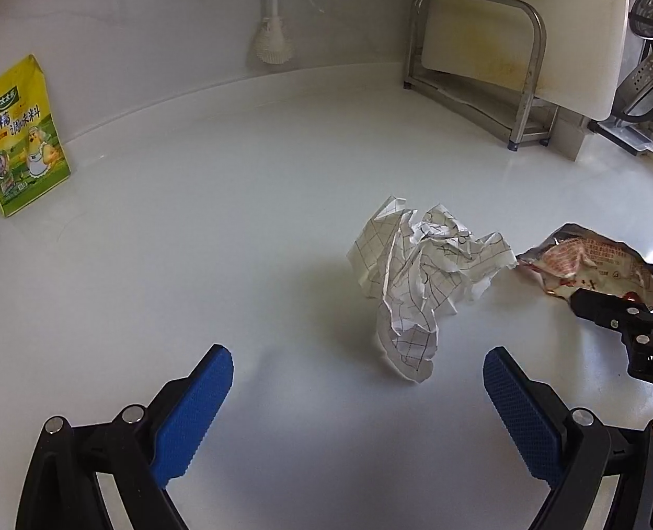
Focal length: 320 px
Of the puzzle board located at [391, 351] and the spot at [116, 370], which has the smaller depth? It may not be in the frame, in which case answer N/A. N/A
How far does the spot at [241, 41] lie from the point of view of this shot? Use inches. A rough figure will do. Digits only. 12
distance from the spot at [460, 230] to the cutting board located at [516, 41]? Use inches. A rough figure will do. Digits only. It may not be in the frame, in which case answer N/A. 10
